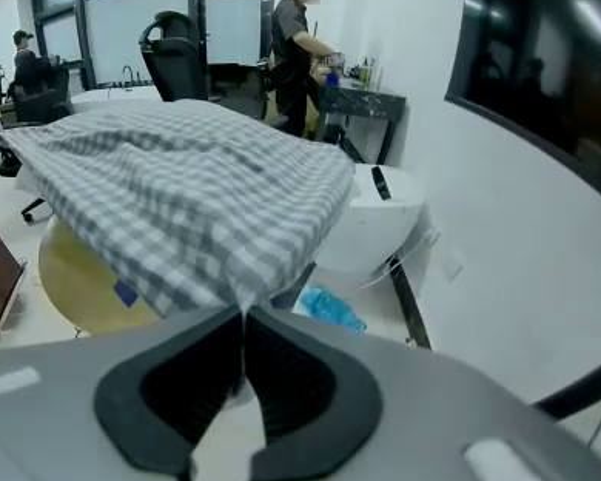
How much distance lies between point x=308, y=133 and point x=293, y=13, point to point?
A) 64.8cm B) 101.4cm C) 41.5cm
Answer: B)
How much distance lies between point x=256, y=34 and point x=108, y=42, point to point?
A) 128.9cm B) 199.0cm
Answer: B)
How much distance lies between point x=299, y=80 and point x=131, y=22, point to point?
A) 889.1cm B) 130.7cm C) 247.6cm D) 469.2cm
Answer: C)
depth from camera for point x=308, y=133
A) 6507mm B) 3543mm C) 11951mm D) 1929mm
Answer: D)
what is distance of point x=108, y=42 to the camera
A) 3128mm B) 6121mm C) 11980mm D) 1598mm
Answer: D)
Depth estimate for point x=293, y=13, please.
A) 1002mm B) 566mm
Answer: A)
